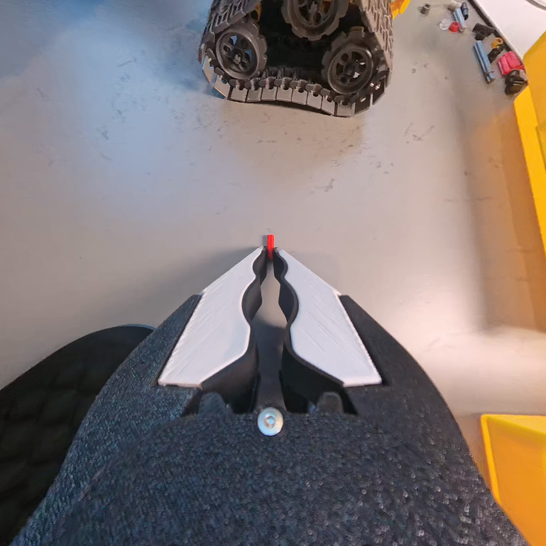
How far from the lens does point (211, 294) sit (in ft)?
0.313

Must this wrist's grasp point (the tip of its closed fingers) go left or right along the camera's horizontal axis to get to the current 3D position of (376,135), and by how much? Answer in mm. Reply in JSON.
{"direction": "right", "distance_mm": 81}

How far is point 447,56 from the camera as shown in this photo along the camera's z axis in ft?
0.651

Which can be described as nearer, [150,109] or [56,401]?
[56,401]

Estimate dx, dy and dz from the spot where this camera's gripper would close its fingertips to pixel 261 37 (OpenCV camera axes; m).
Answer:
(-0.008, -0.145, 0.002)

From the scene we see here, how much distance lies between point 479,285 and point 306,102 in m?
0.180

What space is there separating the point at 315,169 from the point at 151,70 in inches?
6.30

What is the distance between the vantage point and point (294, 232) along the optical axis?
15.9 cm

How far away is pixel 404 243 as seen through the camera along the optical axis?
15.9 centimetres

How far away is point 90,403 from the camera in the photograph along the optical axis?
11.4cm

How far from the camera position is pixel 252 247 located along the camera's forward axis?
15.6 centimetres

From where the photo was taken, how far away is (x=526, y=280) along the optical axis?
0.505ft

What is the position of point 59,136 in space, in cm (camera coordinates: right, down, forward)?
(-16.1, -10.3, 17.3)

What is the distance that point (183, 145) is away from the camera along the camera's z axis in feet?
0.569

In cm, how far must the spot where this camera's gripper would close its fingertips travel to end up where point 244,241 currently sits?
2.1

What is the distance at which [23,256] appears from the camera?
0.151 m

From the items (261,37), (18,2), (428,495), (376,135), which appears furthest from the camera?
(18,2)

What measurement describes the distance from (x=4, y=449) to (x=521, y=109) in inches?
15.36

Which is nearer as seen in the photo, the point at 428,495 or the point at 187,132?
the point at 428,495

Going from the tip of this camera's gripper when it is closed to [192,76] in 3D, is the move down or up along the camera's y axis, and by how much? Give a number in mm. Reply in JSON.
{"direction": "up", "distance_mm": 147}

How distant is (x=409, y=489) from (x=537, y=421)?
0.430 ft

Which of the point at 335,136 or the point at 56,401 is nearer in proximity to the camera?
the point at 56,401

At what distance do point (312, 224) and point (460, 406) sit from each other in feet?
0.466

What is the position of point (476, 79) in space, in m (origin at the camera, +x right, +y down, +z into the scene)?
(0.171, -0.163, 0.193)

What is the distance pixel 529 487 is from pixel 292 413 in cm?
10.1

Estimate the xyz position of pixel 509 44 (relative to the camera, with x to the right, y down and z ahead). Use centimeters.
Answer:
(20.5, -19.8, 19.9)

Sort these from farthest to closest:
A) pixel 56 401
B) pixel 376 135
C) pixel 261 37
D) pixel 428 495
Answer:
1. pixel 376 135
2. pixel 261 37
3. pixel 56 401
4. pixel 428 495
